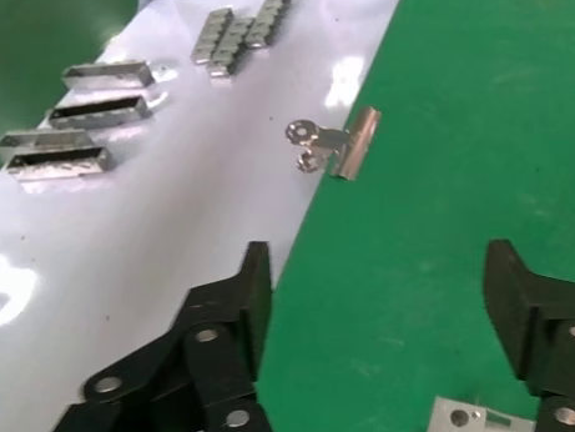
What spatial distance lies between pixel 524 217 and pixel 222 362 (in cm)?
26.2

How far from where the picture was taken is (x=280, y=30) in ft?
2.401

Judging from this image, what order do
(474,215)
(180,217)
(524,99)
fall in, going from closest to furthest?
(474,215) → (524,99) → (180,217)

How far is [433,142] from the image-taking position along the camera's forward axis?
37.7 cm

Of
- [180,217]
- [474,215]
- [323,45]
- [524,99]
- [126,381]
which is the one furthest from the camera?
[323,45]

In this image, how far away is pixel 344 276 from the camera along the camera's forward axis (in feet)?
1.045

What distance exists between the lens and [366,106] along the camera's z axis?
0.421 metres

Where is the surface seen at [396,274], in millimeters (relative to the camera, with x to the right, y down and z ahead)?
(64, 34, 311)

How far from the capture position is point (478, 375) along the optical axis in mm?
259

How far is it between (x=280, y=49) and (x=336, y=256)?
443 millimetres

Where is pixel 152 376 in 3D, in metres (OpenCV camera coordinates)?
(-0.026, 0.031, 0.107)

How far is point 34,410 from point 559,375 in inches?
18.33

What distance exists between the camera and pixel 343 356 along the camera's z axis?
284 mm

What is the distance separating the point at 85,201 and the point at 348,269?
38.4 cm

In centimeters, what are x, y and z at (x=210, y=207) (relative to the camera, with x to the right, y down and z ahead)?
(-7.5, -0.8, 55.1)

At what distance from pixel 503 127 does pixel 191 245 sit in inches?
11.82

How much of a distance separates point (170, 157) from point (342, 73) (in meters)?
0.220

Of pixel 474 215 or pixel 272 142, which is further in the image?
pixel 272 142

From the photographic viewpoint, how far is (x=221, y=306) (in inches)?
5.07

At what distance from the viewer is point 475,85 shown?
0.406 metres

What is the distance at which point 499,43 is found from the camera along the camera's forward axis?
17.01 inches

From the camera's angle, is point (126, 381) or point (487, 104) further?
point (487, 104)

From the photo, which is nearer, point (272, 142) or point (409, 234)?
point (409, 234)
